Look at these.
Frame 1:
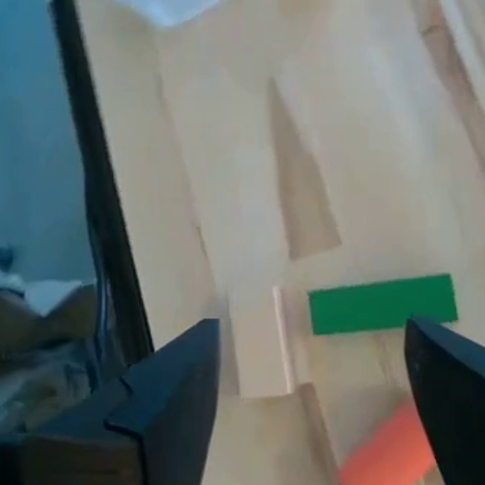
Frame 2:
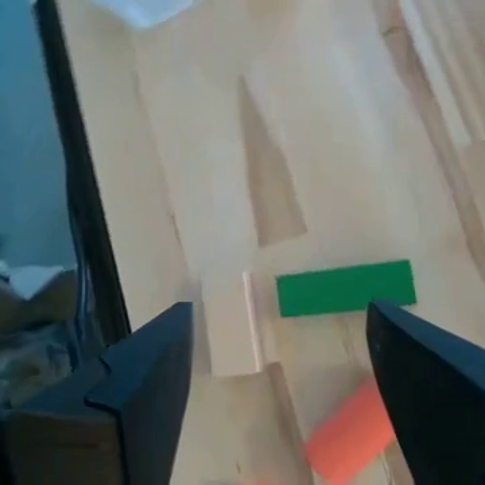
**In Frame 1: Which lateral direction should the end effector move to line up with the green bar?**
right

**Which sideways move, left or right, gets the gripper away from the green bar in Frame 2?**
left

